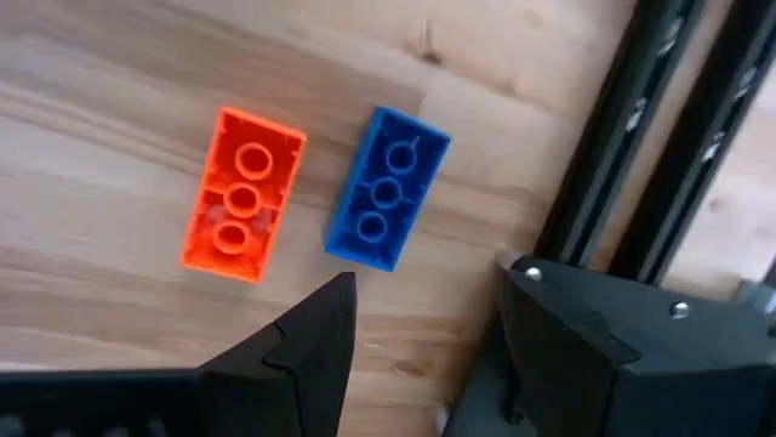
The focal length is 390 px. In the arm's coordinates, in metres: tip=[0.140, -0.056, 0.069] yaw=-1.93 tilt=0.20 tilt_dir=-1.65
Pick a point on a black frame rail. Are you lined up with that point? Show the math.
Black frame rail: pixel (734, 72)
Going straight down, the gripper lands at: (390, 215)
Offset right in the image ≈ 0.181 m
Offset up in the image ≈ 0.064 m
Image right, in the arm's axes = (cos(yaw), sin(yaw)) = (cos(-1.93), sin(-1.93)) = (-0.352, -0.936)
Image up, in the arm's axes = (-sin(yaw), cos(yaw)) = (0.936, -0.352)
Move = offset right × image right + offset up × image up = 0.181 × (-0.352, -0.936) + 0.064 × (0.936, -0.352) = (-0.004, -0.192) m
Target = tip + move = (0.140, -0.056) + (-0.004, -0.192) = (0.136, -0.248) m
Distance to move = √((-0.004)² + (-0.192)²) = 0.192 m
Lined up (within 0.02 m)? 0.192 ≥ 0.02, so no
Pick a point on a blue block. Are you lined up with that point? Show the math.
Blue block: pixel (403, 149)
Going straight down, the gripper lands at: (390, 215)
Offset right in the image ≈ 0.006 m
Offset up in the image ≈ 0.028 m
Image right, in the arm's axes = (cos(yaw), sin(yaw)) = (cos(-1.93), sin(-1.93)) = (-0.352, -0.936)
Image up, in the arm's axes = (-sin(yaw), cos(yaw)) = (0.936, -0.352)
Move = offset right × image right + offset up × image up = 0.006 × (-0.352, -0.936) + 0.028 × (0.936, -0.352) = (0.024, -0.015) m
Target = tip + move = (0.140, -0.056) + (0.024, -0.015) = (0.164, -0.071) m
Distance to move = √(0.024² + (-0.015)²) = 0.028 m
Lined up (within 0.02 m)? 0.028 ≥ 0.02, so no
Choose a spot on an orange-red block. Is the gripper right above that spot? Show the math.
Orange-red block: pixel (257, 147)
Going straight down, the gripper lands at: (390, 215)
Offset right in the image ≈ -0.052 m
Offset up in the image ≈ 0.031 m
Image right, in the arm's axes = (cos(yaw), sin(yaw)) = (cos(-1.93), sin(-1.93)) = (-0.352, -0.936)
Image up, in the arm's axes = (-sin(yaw), cos(yaw)) = (0.936, -0.352)
Move = offset right × image right + offset up × image up = -0.052 × (-0.352, -0.936) + 0.031 × (0.936, -0.352) = (0.047, 0.038) m
Target = tip + move = (0.140, -0.056) + (0.047, 0.038) = (0.187, -0.018) m
Distance to move = √(0.047² + 0.038²) = 0.060 m
Lined up (within 0.02 m)? 0.060 ≥ 0.02, so no
